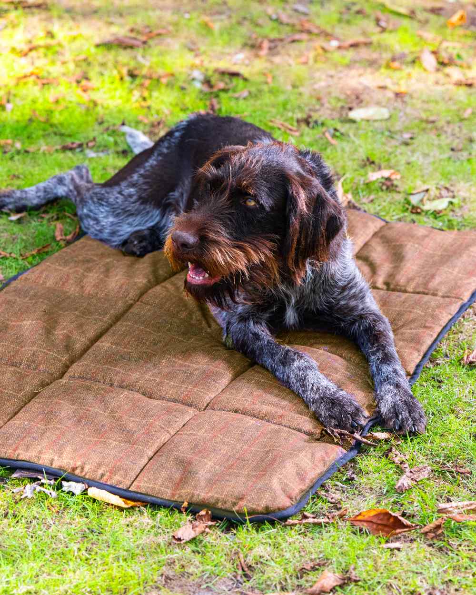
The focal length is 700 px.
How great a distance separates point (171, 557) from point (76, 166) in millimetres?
3793

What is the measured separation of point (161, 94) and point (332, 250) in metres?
4.13

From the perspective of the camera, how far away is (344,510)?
9.29ft

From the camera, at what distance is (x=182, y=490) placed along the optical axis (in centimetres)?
285

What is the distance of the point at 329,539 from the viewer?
8.80 ft

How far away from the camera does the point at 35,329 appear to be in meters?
3.98

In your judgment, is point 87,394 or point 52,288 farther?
point 52,288

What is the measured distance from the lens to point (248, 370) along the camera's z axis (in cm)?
370

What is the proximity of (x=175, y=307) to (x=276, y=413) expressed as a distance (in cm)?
120

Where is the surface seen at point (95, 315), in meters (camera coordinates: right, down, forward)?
(-0.85, 0.11, 4.15)

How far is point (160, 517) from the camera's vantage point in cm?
282

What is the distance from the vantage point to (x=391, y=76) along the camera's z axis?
7.54 m

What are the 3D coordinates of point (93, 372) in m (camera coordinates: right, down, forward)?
(-0.75, 0.39, 3.65)

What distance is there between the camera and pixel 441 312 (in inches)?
158

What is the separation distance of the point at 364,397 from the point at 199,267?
1036mm

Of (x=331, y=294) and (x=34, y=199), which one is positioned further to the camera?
(x=34, y=199)

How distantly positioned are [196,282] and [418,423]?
1.28m

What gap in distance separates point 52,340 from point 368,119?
4138 mm

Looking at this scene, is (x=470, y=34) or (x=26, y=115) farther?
(x=470, y=34)

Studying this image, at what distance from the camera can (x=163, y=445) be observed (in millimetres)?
3117

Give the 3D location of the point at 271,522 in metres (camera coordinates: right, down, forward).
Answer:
(0.13, 0.88, 2.75)

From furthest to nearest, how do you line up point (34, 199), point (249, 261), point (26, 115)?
point (26, 115) → point (34, 199) → point (249, 261)

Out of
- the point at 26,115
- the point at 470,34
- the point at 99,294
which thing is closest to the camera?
the point at 99,294
